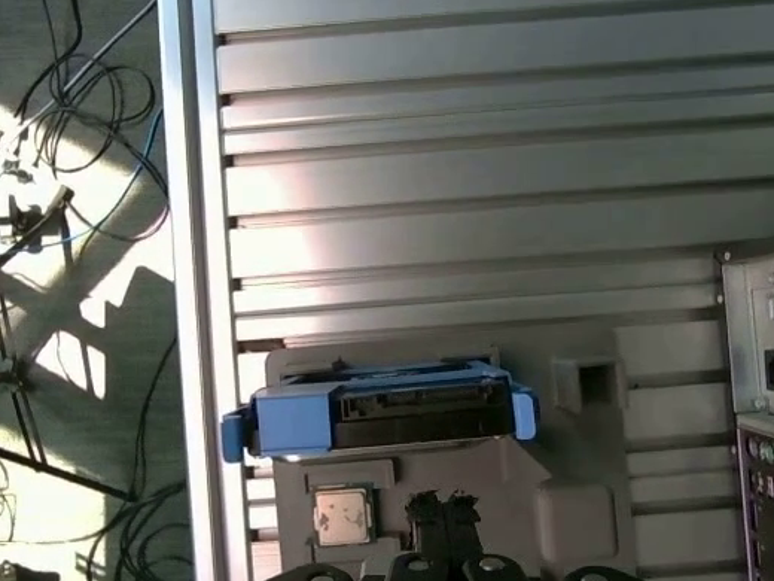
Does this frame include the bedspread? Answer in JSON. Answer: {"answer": false}
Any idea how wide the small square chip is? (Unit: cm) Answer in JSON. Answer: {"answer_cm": 3.5}
